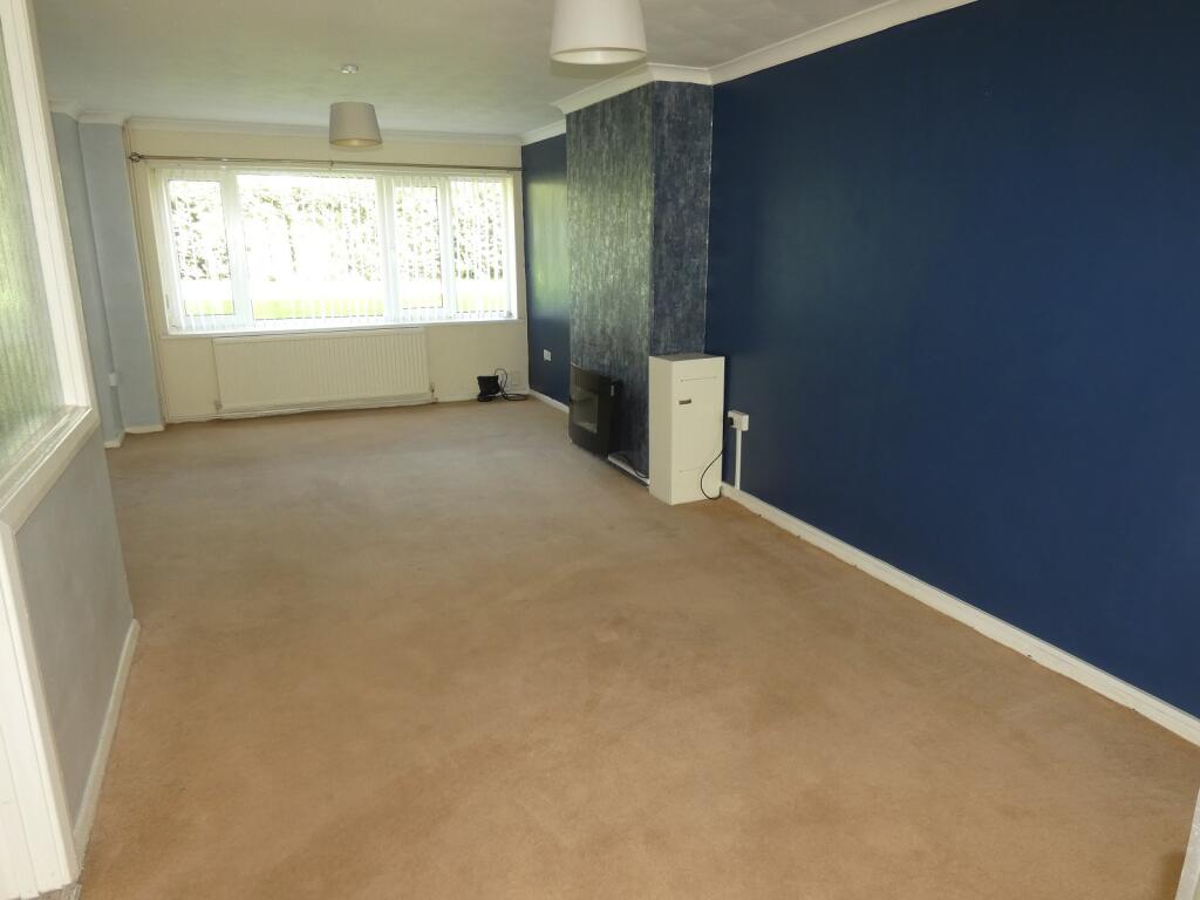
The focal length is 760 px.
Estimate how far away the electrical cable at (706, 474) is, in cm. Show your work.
Endpoints: (718, 451), (715, 500)
Physical span ≈ 28.9 cm
Apparent span = sqrt((718 - 715)^2 + (500 - 451)^2) = 49 px
Depth = focal length * physical span / apparent span = 760 * 28.9 / 49 = 448.2 cm
